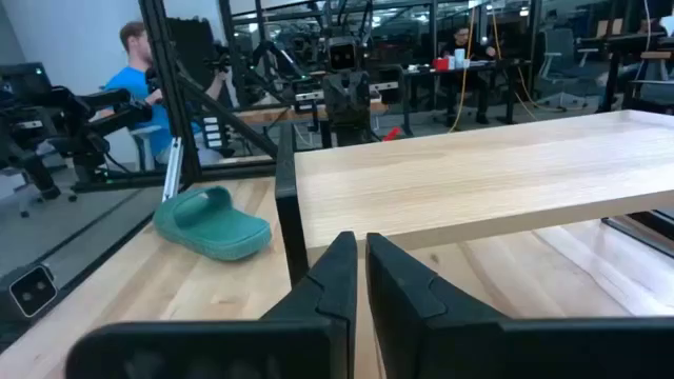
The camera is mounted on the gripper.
Prompt: which is nearer, pixel (321, 236) or pixel (445, 70)
Response: pixel (321, 236)

Prompt: Would you say pixel (538, 191) sits under 15 cm away from the camera? Return a boolean.
Response: false

Prompt: depth from camera for pixel (53, 17)
Response: 303.7 cm

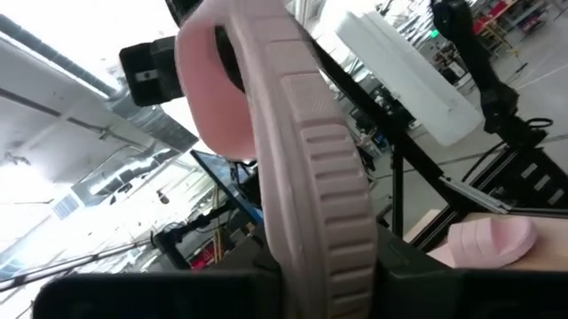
Prompt: which is nearer, pixel (177, 236) or pixel (527, 264)
Response: pixel (527, 264)

Prompt: Would you say pixel (262, 138) sits under 14 cm away from the camera? Return a boolean.
Response: true

Prompt: depth from camera for pixel (444, 123)
Response: 314.9 cm

